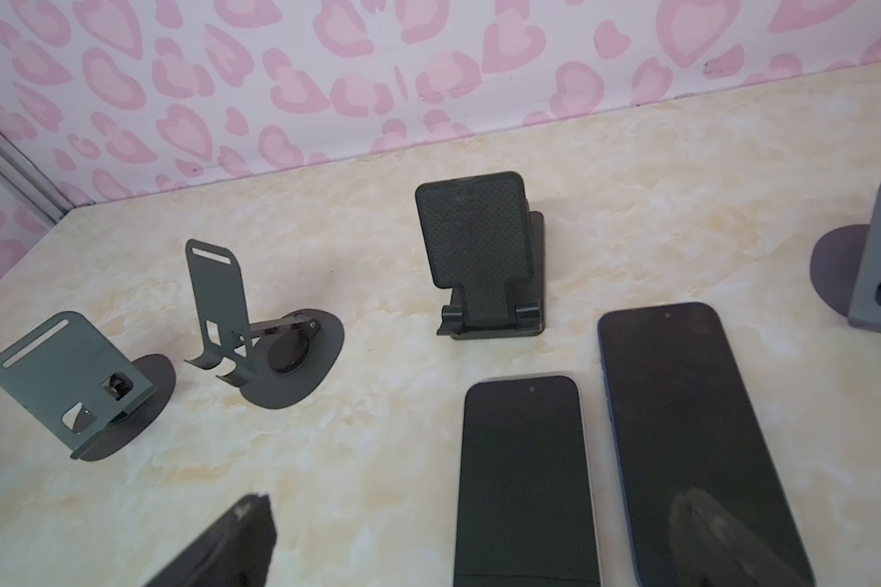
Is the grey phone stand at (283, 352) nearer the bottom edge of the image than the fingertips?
No

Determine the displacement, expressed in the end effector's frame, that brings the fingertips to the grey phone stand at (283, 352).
Left 5.5 inches / down 4.7 inches / forward 8.5 inches

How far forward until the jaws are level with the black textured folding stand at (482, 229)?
7.5 inches

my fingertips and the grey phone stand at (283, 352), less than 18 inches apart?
Yes

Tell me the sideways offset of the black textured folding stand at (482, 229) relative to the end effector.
Right 0.5 inches

